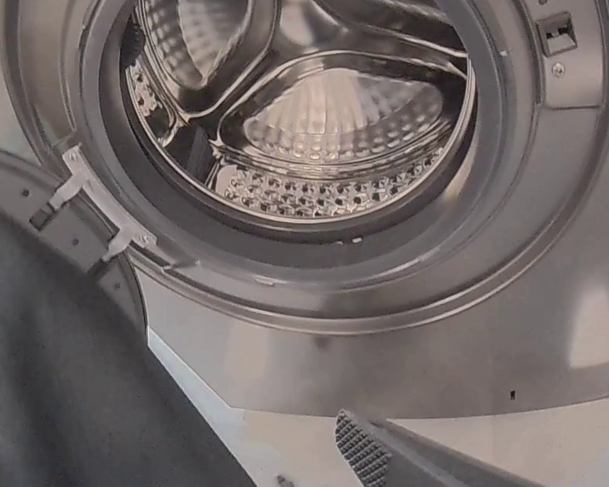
For this image, determine the depth of the surface at (173, 325). Round it. Reply in plain English. Answer: I'd estimate 51 cm.
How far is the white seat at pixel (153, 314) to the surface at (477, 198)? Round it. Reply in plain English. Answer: The camera can't see the white seat from here.
Measure the straight-line distance from the surface at (421, 376) to the surface at (275, 331). Round it. Reply in plain English. Answer: About 18 cm apart.
Point to the drum, then give the depth in centimetres. Answer: (309, 88), 57 cm
